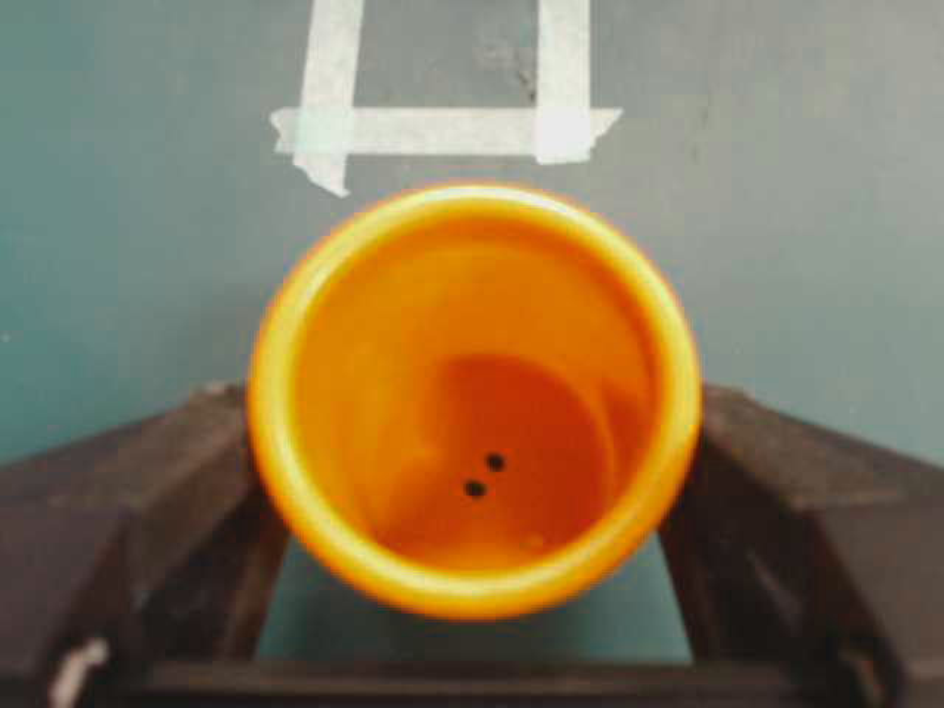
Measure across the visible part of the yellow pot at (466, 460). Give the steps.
Real size: about 5.3 cm
Opposite edges: (307, 545), (640, 254)
Apparent size = sqrt((640 - 307)^2 + (545 - 254)^2) = 442 px
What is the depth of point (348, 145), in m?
0.192
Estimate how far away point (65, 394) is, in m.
0.171
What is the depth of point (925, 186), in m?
0.183
